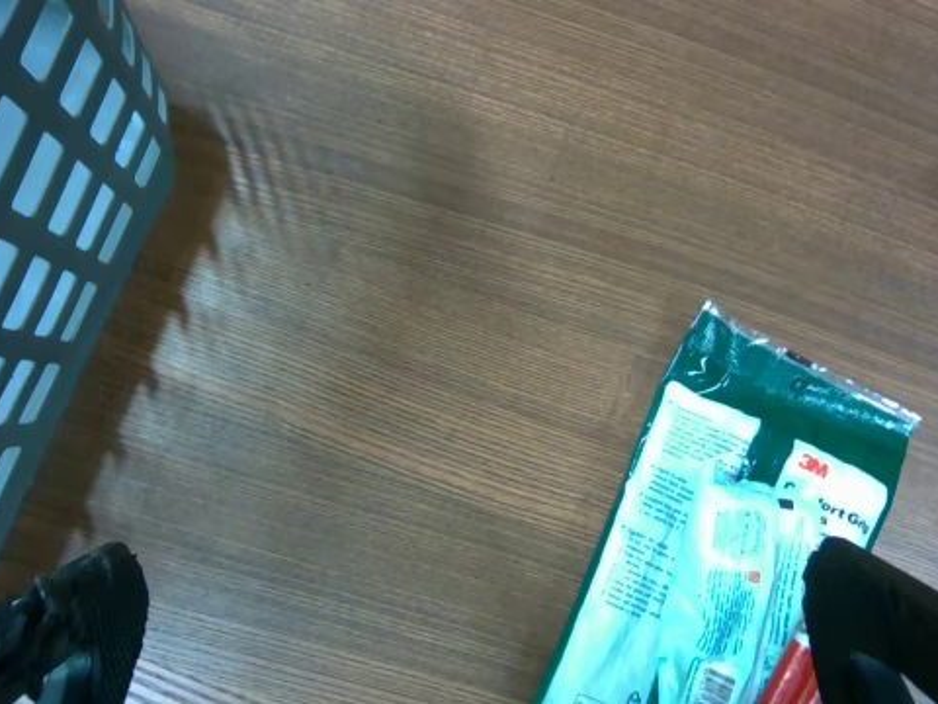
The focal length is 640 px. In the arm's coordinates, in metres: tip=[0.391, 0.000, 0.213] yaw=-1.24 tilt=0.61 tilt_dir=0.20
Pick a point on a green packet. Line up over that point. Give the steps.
Green packet: pixel (759, 419)
Spot straight below the gripper: (431, 486)
Error right in the image: about 0.165 m
Error up in the image: about 0.034 m
Image right, in the arm's axes = (cos(yaw), sin(yaw)) = (cos(-1.24), sin(-1.24)) = (0.325, -0.946)
Image up, in the arm's axes = (-sin(yaw), cos(yaw)) = (0.946, 0.325)
Move = error right * image right + error up * image up = 0.165 * (0.325, -0.946) + 0.034 * (0.946, 0.325) = (0.086, -0.145) m
New position = tip + move = (0.391, 0.000) + (0.086, -0.145) = (0.477, -0.145) m
Distance to move = sqrt(0.086^2 + (-0.145)^2) = 0.169 m
Lined up before moving (within 0.02 m)? 0.169 >= 0.02, so no
